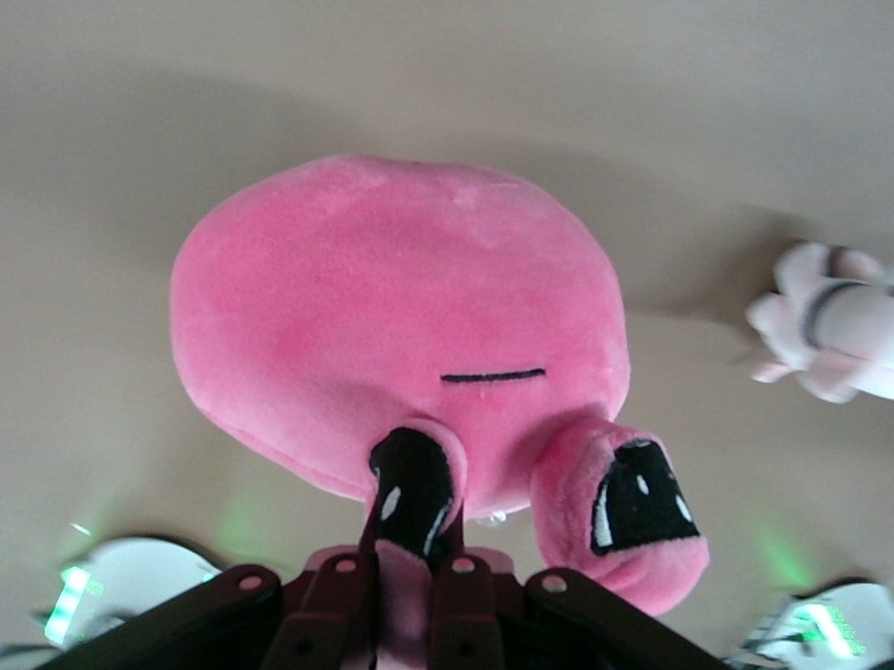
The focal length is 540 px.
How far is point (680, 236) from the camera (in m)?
0.49
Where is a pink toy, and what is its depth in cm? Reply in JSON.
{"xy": [358, 299], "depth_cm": 19.2}
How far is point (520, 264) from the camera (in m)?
0.20
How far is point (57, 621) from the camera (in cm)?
68.7
